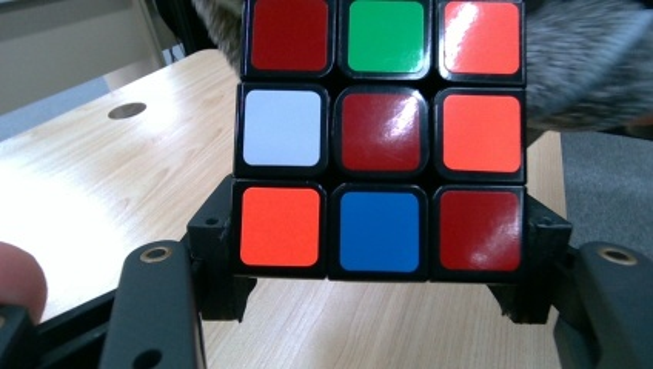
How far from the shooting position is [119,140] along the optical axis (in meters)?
0.386

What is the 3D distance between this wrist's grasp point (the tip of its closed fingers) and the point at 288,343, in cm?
12.0

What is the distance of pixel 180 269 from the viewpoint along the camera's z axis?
0.067 m

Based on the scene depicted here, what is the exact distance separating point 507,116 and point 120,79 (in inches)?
75.84

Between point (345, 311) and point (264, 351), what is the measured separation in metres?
0.053

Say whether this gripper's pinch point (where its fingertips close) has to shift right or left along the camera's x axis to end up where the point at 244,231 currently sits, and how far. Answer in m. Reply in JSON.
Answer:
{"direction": "left", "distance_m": 0.029}

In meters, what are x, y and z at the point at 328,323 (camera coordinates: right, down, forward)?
(0.003, 0.084, 0.199)

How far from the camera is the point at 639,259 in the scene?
0.066 m

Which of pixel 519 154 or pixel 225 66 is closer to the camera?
pixel 519 154

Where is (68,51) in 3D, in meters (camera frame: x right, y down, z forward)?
(-1.044, -0.541, 1.349)

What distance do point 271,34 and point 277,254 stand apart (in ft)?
0.165

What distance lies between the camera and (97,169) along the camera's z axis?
0.341 metres

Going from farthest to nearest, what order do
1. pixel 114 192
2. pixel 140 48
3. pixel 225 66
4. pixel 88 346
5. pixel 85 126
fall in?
pixel 140 48
pixel 225 66
pixel 85 126
pixel 114 192
pixel 88 346

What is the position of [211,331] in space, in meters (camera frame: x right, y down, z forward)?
(-0.068, 0.089, 0.199)

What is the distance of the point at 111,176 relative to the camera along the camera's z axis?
1.088 ft

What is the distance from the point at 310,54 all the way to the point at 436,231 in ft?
0.161

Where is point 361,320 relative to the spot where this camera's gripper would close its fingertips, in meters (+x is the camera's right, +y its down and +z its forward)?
(0.011, 0.075, 0.087)

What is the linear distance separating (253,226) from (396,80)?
0.153 ft

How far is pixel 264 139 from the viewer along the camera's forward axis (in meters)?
0.077

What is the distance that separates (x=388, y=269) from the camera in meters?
0.075

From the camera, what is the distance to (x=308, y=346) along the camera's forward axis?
0.619ft

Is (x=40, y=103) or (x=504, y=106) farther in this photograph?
(x=40, y=103)

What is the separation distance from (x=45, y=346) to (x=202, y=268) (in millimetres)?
30

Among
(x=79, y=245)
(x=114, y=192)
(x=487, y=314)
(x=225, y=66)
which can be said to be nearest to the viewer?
(x=487, y=314)

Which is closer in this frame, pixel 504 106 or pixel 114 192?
pixel 504 106

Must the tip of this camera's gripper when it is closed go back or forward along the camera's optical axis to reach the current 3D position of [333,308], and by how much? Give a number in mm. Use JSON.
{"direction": "forward", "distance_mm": 94}

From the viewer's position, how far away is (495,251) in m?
0.073
